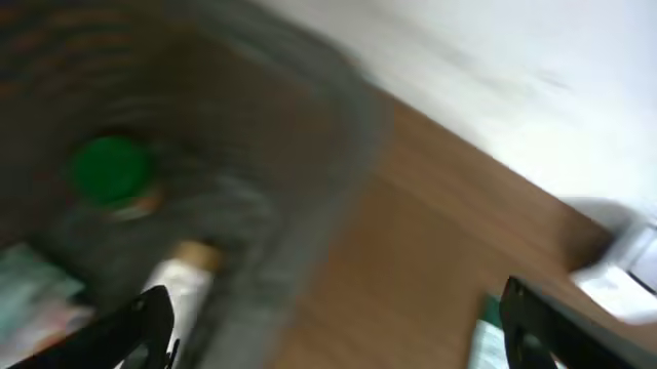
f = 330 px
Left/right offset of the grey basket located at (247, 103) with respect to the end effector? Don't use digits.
seven centimetres left
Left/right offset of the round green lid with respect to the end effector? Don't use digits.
twenty-two centimetres left
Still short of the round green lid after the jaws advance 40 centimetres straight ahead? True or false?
false
